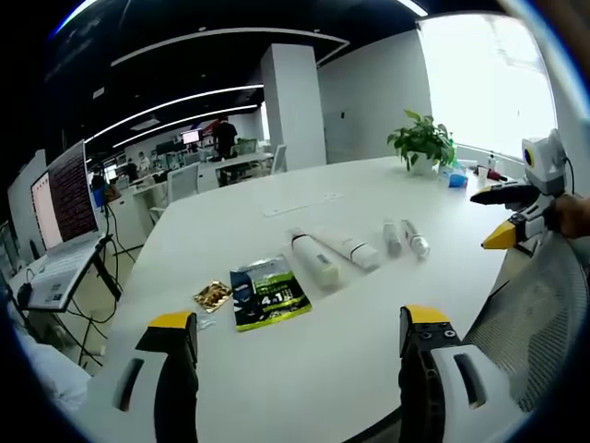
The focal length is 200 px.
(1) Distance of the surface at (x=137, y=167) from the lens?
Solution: approx. 375.9 cm
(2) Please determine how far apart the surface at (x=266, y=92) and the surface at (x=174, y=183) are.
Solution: approx. 242.9 cm
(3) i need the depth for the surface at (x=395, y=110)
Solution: approx. 229.0 cm
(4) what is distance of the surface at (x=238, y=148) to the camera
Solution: approx. 351.3 cm
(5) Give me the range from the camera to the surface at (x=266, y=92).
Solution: approx. 285.0 cm
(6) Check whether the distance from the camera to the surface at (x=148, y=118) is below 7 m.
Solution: yes
